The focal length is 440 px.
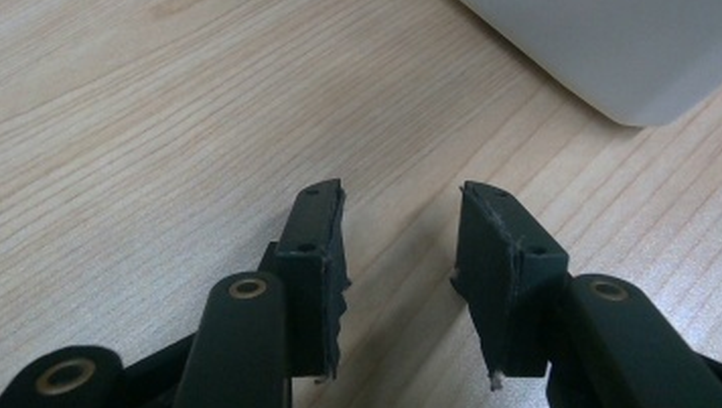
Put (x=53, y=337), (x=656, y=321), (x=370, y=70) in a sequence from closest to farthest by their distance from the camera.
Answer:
(x=656, y=321), (x=53, y=337), (x=370, y=70)

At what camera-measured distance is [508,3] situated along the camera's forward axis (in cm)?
12.2

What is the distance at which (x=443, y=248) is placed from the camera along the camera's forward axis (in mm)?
112

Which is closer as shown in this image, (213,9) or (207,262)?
(207,262)

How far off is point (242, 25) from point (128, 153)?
0.173ft

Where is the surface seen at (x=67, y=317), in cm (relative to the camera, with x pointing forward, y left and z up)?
(10.3, 6.9, -2.7)

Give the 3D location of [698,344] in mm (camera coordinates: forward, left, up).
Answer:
(105, -81, -34)

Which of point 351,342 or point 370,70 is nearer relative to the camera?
point 351,342

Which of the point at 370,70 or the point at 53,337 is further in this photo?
the point at 370,70

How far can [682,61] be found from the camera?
9.6cm

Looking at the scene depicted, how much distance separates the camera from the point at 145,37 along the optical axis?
0.135 meters

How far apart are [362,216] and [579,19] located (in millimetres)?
72

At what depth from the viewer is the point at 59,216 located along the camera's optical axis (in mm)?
112

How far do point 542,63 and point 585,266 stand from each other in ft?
0.190

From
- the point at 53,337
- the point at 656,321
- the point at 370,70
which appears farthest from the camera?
the point at 370,70

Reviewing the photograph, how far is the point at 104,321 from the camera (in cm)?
10.3

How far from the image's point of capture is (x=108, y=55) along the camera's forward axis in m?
0.132

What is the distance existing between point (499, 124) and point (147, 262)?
10.2 centimetres

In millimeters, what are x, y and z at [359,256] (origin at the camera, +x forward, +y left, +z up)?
(111, 0, -13)

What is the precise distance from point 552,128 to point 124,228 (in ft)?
0.393

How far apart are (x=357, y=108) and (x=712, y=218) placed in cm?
10.1

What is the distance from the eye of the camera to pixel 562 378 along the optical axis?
69mm

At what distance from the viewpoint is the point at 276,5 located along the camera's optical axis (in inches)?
5.54
